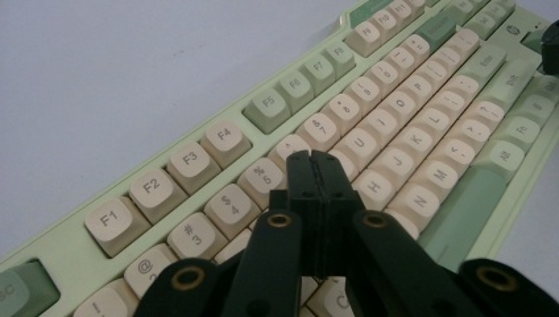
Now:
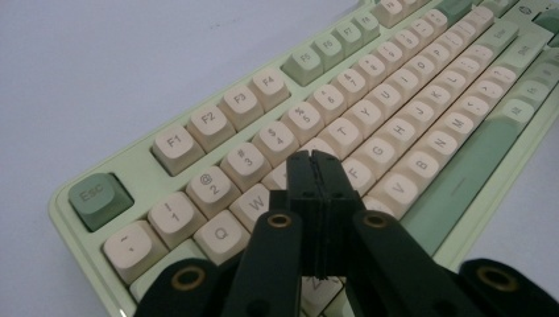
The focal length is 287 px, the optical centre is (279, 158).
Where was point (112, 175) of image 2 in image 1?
[36, 261]
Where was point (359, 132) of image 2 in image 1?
hidden
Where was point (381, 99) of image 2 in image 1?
[354, 149]
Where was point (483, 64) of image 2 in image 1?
[468, 98]
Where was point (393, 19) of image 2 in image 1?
[370, 47]
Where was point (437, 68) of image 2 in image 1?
[417, 104]
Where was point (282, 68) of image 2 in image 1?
[244, 111]
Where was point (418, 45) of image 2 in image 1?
[397, 79]
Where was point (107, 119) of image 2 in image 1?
[52, 171]
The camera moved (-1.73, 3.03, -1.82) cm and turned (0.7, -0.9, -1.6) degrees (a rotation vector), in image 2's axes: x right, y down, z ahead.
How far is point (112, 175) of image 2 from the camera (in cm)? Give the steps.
Same point in image 1: (36, 261)
Lens distortion: small
With the camera's turn undone = (36, 261) rotated by (-0.7, 0.9, 1.6) degrees = (40, 257)
Disparity in y = 257 - 175 = 82 px
Pixels from centre = 257 - 158 = 99 px
Depth = (focal length * move down - pixels from centre * move ahead) / disparity = (287 * 3.03 - 99 * (-1.82)) / 82 = (869.61 - (-180.18)) / 82 = 1049.79 / 82 = 12.8 cm
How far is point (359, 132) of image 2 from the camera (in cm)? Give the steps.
Same point in image 1: hidden, so can't triangulate
Depth ≈ 14.6 cm
